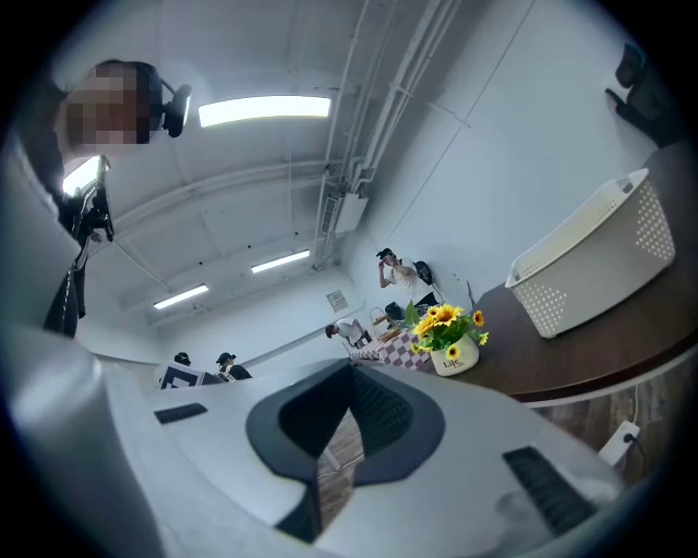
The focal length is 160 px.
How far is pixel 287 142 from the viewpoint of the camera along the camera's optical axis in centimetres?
187.2

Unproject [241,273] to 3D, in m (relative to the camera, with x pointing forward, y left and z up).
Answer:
(3.461, 2.571, 0.072)

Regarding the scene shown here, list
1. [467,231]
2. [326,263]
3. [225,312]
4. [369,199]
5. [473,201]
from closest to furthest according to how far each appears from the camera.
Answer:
1. [473,201]
2. [467,231]
3. [369,199]
4. [225,312]
5. [326,263]

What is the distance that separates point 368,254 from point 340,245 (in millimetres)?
1024

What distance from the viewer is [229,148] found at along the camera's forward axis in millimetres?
1532

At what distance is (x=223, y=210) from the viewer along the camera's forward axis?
211.9 centimetres

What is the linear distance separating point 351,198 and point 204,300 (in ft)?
13.349

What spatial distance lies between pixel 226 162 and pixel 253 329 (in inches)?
135.78

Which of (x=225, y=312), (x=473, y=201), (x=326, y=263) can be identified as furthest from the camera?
(x=326, y=263)

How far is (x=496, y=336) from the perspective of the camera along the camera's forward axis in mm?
359

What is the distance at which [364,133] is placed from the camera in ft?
6.911

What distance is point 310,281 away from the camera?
449.7cm

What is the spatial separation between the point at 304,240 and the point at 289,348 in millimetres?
2606

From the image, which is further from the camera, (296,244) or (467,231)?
(296,244)

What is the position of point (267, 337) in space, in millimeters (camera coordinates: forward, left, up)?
(3551, 1981, -1462)

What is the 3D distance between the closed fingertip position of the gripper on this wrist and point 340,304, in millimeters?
4447

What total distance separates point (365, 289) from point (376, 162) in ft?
9.857

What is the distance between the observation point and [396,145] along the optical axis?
200.3 centimetres

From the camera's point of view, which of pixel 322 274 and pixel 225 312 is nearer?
pixel 225 312

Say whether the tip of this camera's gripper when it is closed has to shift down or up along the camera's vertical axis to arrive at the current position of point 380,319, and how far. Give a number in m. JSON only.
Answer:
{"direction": "down", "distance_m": 0.375}

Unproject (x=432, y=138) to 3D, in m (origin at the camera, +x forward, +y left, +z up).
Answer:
(1.553, -1.000, 1.688)

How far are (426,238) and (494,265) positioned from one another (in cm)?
99.5

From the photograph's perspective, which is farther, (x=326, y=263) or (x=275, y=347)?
(x=326, y=263)

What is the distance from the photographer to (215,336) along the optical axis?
10.353ft

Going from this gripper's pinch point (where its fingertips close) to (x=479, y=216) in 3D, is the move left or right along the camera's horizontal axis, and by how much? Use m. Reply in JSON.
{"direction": "right", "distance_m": 1.445}

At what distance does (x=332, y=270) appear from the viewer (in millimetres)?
4854

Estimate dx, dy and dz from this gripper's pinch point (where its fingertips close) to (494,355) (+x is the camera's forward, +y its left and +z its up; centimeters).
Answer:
(18.7, -34.7, -13.6)
